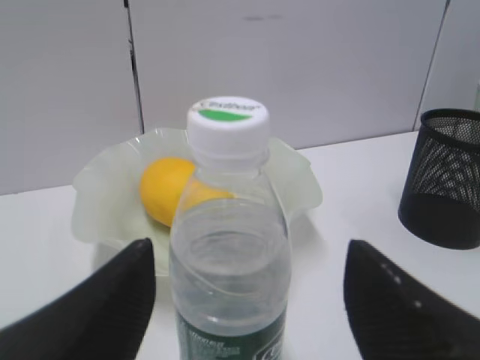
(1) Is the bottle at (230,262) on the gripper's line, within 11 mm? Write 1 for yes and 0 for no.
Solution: 0
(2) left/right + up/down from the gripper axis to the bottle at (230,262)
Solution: 0.3 in left, then 0.8 in down
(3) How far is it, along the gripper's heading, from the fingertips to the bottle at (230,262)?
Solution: 1.2 in
